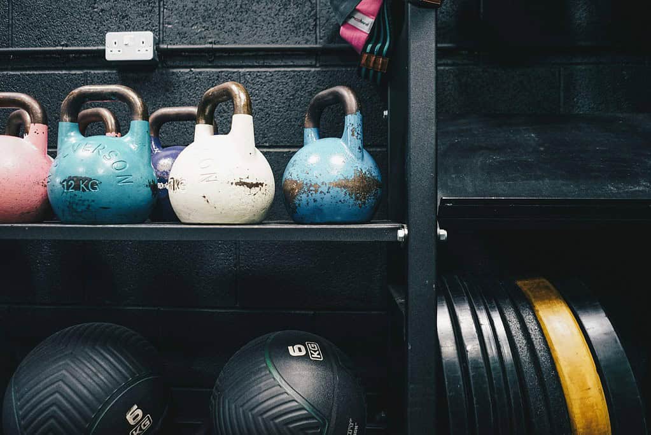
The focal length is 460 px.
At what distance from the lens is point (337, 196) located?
92 centimetres

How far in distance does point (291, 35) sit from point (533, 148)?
0.79 m

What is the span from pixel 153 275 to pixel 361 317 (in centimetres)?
66

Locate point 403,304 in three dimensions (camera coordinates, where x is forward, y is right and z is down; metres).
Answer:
(0.96, 0.16, 0.18)

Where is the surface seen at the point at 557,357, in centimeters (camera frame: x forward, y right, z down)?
(90, 45, 27)

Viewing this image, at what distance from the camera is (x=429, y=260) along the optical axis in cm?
85

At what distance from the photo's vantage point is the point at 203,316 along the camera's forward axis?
1.42 metres

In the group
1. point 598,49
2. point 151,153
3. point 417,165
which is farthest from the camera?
point 598,49

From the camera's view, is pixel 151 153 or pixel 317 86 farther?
pixel 317 86

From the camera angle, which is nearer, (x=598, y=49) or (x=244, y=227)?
(x=244, y=227)

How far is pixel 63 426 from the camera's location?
907mm

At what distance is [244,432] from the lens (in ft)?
2.92

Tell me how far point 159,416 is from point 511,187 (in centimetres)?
90

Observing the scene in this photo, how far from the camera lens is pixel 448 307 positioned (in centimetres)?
96

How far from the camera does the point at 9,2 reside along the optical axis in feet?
4.80

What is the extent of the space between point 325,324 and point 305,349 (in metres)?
0.43

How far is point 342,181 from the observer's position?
93 centimetres

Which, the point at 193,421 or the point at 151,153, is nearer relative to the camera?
the point at 151,153

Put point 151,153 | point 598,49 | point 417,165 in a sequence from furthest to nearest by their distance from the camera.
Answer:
point 598,49, point 151,153, point 417,165

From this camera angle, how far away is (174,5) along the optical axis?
4.64ft

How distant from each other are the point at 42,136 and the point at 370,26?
0.84 meters

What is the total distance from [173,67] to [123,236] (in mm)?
738

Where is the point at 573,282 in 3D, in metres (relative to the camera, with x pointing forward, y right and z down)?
(1.02, 0.55, 0.14)
